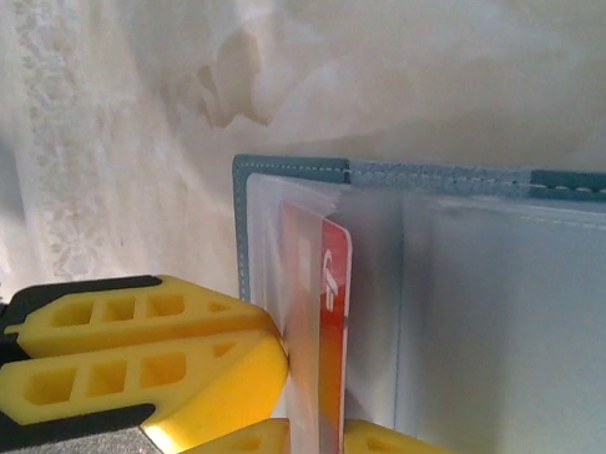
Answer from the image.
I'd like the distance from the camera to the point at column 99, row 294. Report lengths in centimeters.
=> Roughly 13.4 cm from the viewpoint.
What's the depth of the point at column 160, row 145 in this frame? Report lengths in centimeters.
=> Close to 21.0 cm.
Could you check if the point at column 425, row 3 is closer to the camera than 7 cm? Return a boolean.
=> false
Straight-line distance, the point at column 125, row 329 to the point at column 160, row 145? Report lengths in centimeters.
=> About 10.8 cm apart.
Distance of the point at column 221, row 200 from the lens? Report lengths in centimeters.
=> Roughly 17.2 cm from the viewpoint.
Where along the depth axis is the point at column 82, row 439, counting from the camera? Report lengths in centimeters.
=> I'd estimate 9.1 cm.
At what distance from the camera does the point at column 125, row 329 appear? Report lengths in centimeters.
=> The point at column 125, row 329 sits about 12.1 cm away.
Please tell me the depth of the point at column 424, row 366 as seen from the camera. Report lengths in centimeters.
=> It's roughly 9.3 cm from the lens.
